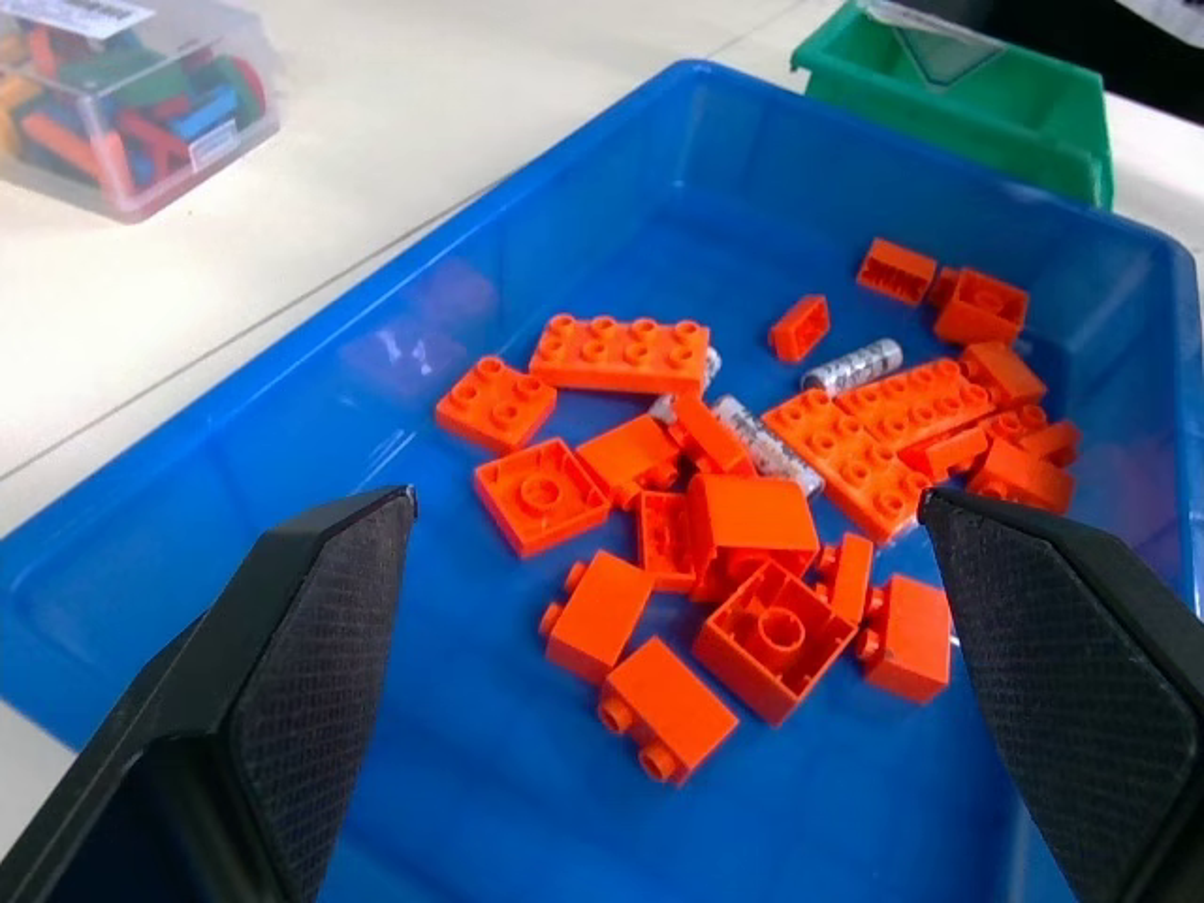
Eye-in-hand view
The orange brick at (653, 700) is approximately 0.031 meters in width.
